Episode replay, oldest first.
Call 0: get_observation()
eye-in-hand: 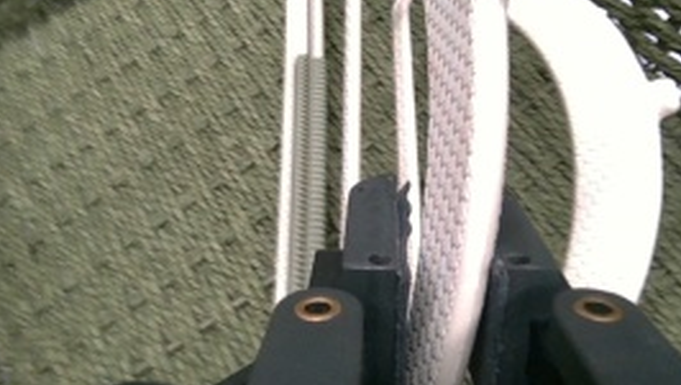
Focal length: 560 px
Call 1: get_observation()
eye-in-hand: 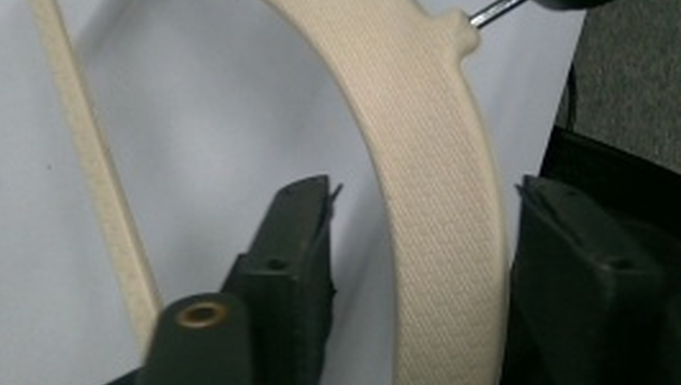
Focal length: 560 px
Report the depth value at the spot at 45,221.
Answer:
Roughly 12.9 centimeters
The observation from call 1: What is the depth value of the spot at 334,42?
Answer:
Roughly 9.2 centimeters
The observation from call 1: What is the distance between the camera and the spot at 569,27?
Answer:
Roughly 15.2 centimeters
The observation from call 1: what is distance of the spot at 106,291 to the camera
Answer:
Roughly 12.4 centimeters
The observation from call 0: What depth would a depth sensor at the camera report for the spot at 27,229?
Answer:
Roughly 22.6 centimeters
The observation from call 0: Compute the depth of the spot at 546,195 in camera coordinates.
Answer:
Roughly 19.5 centimeters
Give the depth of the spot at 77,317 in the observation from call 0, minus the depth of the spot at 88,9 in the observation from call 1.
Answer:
5.8 centimeters
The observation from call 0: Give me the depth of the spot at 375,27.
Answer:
Roughly 23.5 centimeters
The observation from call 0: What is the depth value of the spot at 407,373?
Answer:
Roughly 8.7 centimeters
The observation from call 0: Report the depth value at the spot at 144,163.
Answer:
Roughly 22.9 centimeters
